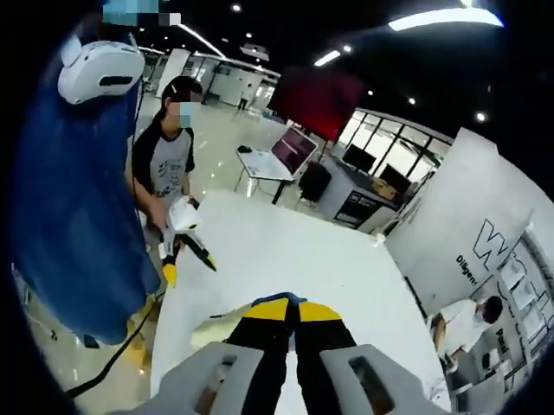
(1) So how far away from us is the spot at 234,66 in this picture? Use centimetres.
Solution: 440.9 centimetres or so.
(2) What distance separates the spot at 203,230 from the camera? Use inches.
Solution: Depth: 24.8 inches.
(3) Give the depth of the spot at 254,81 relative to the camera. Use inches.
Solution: Roughly 191.1 inches from the viewpoint.
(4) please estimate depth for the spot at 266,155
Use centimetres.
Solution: About 115.1 centimetres from the camera.
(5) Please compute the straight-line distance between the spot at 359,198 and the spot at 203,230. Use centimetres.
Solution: I'd say 224.6 centimetres.
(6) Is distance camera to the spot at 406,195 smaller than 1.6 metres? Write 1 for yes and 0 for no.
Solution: 0
